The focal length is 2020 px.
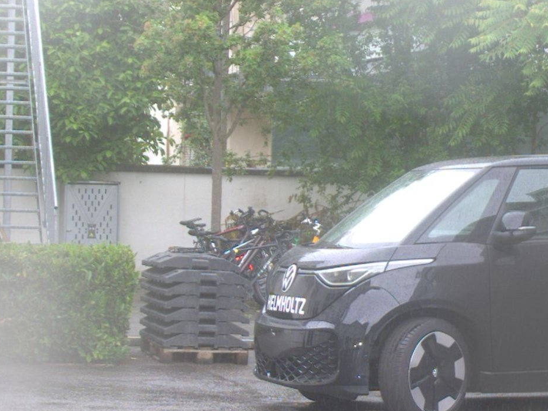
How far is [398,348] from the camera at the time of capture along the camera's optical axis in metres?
14.2

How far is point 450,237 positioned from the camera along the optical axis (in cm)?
1402

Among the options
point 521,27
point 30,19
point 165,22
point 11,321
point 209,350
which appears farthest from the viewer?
point 30,19

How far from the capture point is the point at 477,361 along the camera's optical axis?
46.0 ft

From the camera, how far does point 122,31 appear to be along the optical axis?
31.7 meters

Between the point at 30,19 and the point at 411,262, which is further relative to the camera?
the point at 30,19

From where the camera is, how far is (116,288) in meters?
17.6

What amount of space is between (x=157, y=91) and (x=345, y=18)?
3869mm

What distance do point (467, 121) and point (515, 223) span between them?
1251cm

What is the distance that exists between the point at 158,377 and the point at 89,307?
5.18 feet

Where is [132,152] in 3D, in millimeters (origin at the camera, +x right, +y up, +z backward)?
(-2126, 791, -30207)

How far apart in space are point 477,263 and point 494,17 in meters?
11.7

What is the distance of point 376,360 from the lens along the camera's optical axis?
543 inches

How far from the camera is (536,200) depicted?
1581cm

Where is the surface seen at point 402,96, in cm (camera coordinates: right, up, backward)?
(175, 148, -2757)

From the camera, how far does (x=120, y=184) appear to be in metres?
30.4

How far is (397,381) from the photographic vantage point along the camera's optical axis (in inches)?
549

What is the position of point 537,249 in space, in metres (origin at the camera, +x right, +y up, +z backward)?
(1.84, -0.31, -14.10)

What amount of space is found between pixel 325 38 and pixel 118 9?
4.55 meters

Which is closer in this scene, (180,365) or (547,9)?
(180,365)

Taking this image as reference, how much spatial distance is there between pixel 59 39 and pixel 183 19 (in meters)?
6.16

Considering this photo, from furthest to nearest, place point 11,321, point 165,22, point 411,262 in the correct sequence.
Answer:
point 165,22
point 11,321
point 411,262

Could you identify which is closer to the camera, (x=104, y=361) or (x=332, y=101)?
(x=104, y=361)
